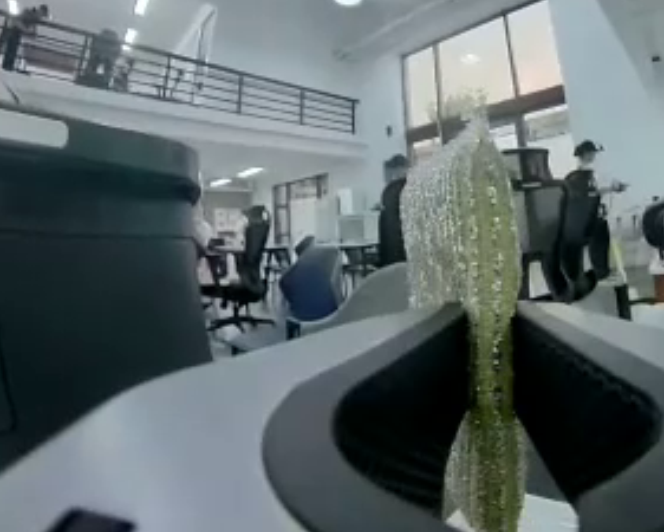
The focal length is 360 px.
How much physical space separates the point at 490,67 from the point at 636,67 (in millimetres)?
2536

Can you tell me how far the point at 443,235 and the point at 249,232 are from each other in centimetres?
324.5

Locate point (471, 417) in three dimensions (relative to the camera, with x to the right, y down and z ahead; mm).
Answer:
(39, 49, 109)

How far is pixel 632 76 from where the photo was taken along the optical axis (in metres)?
2.90

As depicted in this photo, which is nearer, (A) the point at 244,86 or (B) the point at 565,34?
(B) the point at 565,34

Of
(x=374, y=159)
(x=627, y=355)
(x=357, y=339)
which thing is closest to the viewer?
(x=627, y=355)

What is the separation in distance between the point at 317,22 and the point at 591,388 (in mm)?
6796

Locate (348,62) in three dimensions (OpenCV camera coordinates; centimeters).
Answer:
(8.9, -375.4, 622.3)

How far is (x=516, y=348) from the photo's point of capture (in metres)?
0.10

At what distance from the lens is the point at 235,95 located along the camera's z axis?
529.2cm

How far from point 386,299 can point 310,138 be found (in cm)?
541.2

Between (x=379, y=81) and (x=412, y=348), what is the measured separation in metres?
6.95

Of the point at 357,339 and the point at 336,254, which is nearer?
the point at 357,339

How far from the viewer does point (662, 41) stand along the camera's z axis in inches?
86.46

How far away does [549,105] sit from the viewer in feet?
13.14

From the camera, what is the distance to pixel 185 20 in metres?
4.84

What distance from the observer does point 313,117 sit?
6.04 m

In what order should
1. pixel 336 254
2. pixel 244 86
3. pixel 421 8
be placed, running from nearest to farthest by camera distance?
pixel 336 254 → pixel 421 8 → pixel 244 86

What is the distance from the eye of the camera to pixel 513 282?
0.10 metres

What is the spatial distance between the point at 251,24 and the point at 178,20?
3.738 feet

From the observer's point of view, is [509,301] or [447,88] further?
[447,88]

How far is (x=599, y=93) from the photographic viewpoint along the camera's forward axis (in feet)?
10.76

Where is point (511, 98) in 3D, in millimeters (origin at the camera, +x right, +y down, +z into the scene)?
(2553, -2418, 4423)
